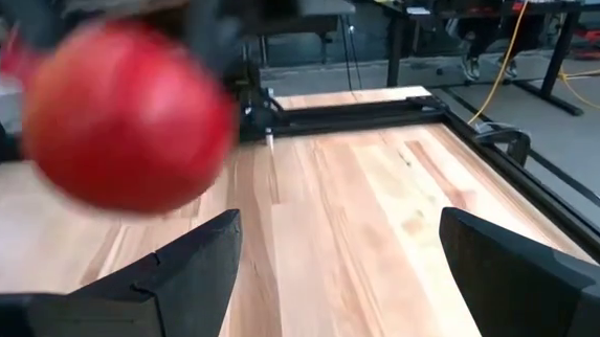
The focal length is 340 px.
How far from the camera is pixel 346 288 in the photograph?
320mm

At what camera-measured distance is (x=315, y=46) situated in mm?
3409

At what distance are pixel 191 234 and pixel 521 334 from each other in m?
0.078

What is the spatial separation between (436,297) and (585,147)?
252.3 cm

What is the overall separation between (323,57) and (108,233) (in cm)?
329.5

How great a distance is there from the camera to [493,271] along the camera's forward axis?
78 mm

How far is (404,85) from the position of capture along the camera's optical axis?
3.025 meters

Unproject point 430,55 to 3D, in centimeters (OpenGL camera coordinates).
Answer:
(130.9, 112.5, -331.0)

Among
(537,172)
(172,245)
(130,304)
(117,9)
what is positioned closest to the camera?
(130,304)

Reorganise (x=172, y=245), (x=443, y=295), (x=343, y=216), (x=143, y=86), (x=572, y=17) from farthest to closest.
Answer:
(x=572, y=17) > (x=343, y=216) > (x=443, y=295) > (x=143, y=86) > (x=172, y=245)

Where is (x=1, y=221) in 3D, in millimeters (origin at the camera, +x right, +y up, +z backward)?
(-358, -63, -419)

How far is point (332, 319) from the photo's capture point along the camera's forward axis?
293 millimetres

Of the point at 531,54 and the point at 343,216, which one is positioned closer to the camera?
the point at 343,216

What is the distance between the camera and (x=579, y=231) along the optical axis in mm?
350

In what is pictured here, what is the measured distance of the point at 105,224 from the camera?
407 millimetres

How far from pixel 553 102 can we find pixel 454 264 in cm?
334.2

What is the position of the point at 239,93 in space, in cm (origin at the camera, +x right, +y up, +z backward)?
(-9.8, 12.1, -55.2)

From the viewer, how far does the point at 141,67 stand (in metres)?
0.118

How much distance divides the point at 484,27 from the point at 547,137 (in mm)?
882

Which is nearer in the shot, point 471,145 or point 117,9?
point 117,9

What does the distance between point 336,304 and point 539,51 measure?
4020mm

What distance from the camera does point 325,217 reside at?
0.404 meters
